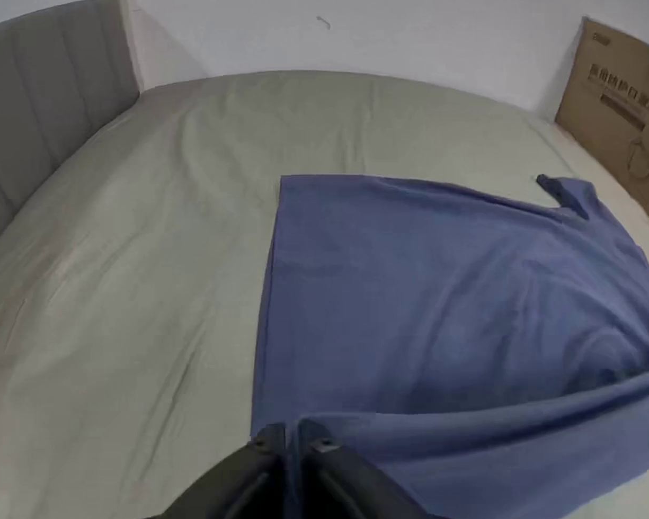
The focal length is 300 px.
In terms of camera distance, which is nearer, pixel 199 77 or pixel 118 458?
pixel 118 458

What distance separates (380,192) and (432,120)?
0.344 m

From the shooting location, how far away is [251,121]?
0.504 metres

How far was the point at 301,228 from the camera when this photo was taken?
30.3 centimetres

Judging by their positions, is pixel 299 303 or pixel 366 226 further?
pixel 366 226

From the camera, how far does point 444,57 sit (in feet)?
2.651

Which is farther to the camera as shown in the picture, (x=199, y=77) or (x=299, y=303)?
(x=199, y=77)

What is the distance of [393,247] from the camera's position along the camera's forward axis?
0.969 ft

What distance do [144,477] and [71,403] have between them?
92 mm

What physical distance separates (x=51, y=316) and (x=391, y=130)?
56.1 cm

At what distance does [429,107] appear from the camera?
2.107ft

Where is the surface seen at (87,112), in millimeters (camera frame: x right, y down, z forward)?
(-535, -374, 512)

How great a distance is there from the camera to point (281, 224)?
0.305 m

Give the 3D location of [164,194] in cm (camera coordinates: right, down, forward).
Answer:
(-19.9, -8.9, 34.2)

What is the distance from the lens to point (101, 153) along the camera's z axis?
449 mm

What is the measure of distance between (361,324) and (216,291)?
125 mm

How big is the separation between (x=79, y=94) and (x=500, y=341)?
87.2 cm

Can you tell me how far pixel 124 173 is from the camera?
0.386m

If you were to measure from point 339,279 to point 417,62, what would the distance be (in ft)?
3.004

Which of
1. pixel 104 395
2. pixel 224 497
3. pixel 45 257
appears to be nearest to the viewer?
pixel 224 497

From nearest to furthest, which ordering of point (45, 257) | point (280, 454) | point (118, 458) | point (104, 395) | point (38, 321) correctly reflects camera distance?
point (280, 454), point (118, 458), point (104, 395), point (38, 321), point (45, 257)

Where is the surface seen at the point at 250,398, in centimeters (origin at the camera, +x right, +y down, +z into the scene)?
(-4.9, 9.4, 18.5)

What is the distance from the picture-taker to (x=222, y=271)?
260 mm
